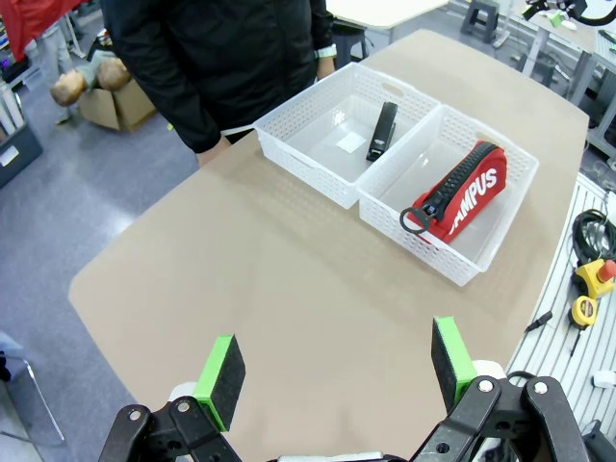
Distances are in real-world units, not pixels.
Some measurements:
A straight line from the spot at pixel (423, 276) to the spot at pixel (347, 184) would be 0.2 metres long.
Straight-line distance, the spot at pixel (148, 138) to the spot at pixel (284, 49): 1.7 metres.
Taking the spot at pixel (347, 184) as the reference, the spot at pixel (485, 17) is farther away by 2.3 metres.
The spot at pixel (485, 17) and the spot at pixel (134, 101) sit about 3.4 metres from each other.
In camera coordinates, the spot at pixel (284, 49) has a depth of 0.7 metres.
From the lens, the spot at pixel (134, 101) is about 2.0 metres away.
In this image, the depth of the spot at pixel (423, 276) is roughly 0.5 metres.
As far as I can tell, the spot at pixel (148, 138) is 2.1 metres from the camera.
